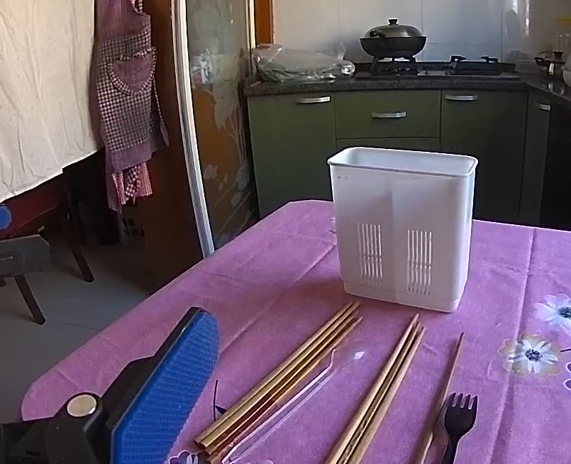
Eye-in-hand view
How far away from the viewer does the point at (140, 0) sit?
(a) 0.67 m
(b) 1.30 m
(b)
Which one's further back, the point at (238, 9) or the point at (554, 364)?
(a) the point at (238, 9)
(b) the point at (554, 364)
(a)
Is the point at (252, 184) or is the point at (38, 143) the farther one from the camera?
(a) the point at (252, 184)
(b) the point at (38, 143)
(a)
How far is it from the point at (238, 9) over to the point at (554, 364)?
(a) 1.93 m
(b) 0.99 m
(a)
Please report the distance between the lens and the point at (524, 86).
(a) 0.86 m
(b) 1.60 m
(b)
